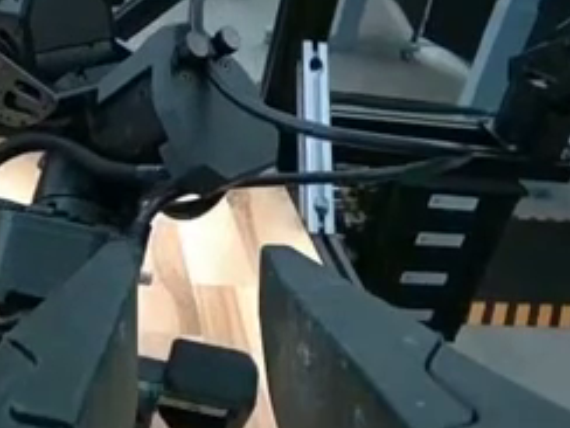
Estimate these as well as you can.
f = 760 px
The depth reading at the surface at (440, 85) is 335.5 centimetres.
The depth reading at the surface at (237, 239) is 53.4 centimetres.
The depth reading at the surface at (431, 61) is 355.9 centimetres.
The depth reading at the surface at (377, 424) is 7.2 centimetres.
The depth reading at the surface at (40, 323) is 7.7 centimetres.
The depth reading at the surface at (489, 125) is 75.8 centimetres.
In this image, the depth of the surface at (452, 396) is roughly 6.9 centimetres.
